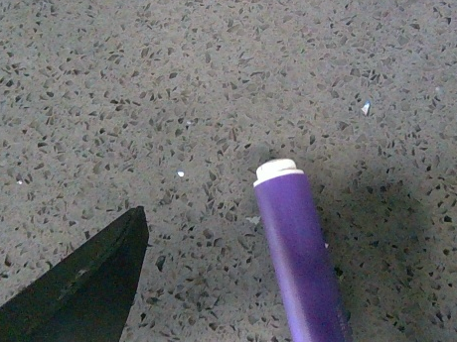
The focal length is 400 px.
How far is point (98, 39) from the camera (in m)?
0.145
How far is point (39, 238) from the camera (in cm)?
12.5
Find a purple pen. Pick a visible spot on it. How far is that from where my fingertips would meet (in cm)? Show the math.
Where the fingertips would meet: at (300, 225), depth ≈ 10.2 cm
Purple pen: at (308, 284), depth ≈ 10.4 cm
Ahead = object depth − fingertip depth = 10.4 − 10.2 = 0.2 cm
Right of the fingertips ≈ 0.2 cm
Down from the fingertips ≈ 1.6 cm
Distance = √(ahead² + right² + down²) = √(0.2² + 0.2² + 1.6²) = 1.6 cm
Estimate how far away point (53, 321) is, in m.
0.062
